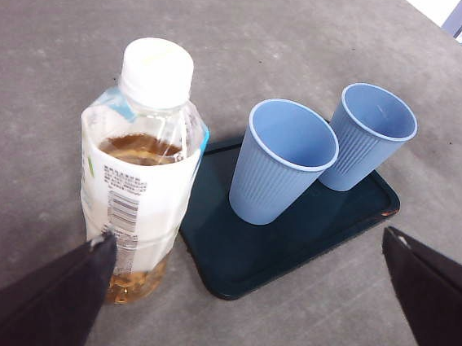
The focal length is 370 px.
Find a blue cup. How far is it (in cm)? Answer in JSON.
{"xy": [290, 144], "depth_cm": 36.7}
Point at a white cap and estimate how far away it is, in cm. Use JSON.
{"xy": [158, 67], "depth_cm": 15.8}
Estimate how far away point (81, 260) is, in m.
0.101
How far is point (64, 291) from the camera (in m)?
0.094
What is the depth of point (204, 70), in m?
0.518
